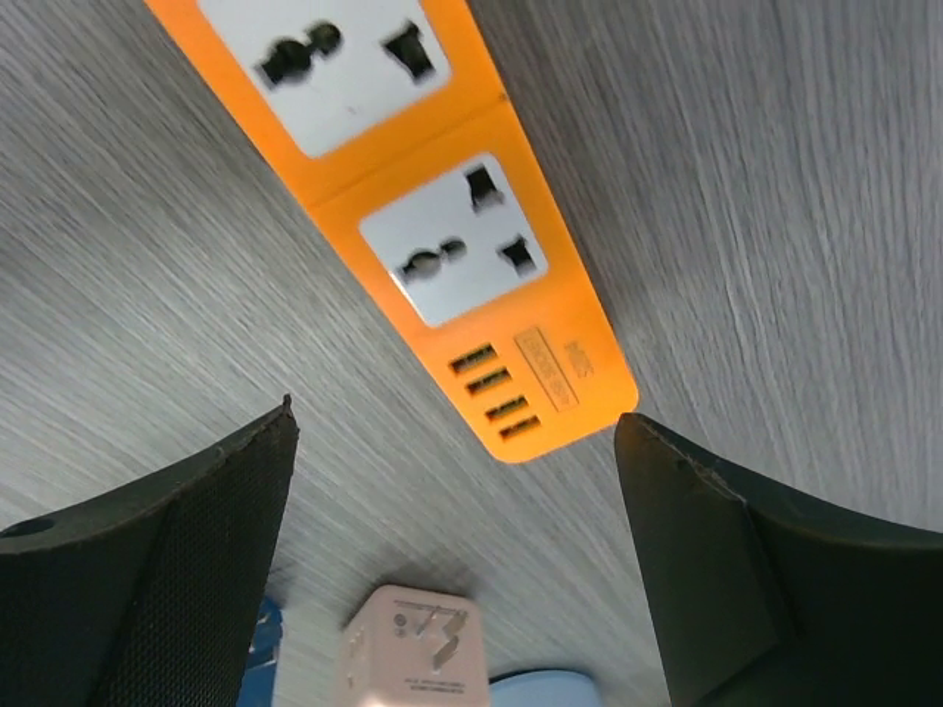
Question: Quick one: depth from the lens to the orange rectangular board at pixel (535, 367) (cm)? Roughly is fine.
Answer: 16 centimeters

